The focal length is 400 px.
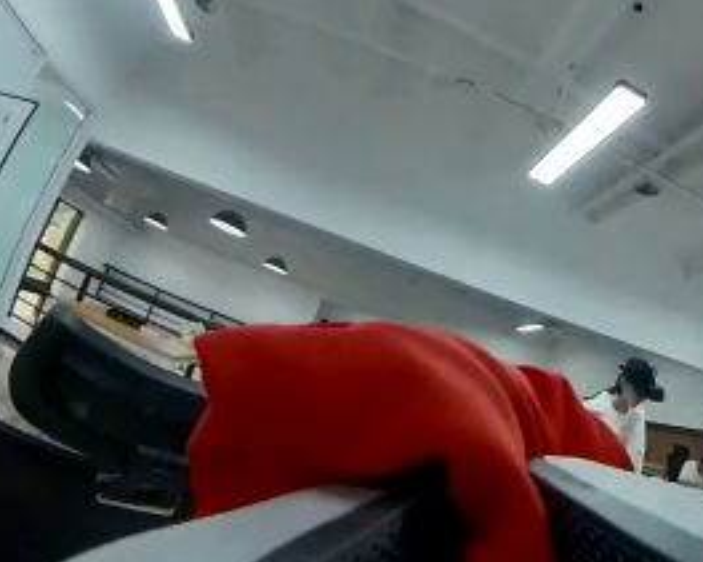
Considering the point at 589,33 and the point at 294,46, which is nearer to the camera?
the point at 589,33

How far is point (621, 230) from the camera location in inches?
160.26

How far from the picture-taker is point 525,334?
230.80 inches

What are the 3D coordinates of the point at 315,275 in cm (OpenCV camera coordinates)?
(-56.0, -8.2, 646.0)

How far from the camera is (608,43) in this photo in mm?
2257

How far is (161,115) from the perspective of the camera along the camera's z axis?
4.36 meters

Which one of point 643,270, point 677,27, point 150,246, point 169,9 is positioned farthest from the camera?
point 150,246

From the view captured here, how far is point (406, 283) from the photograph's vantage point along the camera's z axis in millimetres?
6055

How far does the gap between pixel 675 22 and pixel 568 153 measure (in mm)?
1237

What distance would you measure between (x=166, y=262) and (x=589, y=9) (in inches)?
288.45

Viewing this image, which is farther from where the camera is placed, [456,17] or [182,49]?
[182,49]

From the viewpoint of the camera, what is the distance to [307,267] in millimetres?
6462

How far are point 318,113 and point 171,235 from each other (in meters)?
4.35

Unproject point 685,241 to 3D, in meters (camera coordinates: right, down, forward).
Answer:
(3.911, -0.471, 3.651)

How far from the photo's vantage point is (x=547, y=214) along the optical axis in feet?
13.53

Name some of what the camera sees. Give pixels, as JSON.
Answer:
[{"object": "chair", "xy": [65, 416]}, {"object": "red cloth", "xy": [368, 390]}]

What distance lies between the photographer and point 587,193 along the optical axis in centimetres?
386.8

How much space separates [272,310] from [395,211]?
3.65 m
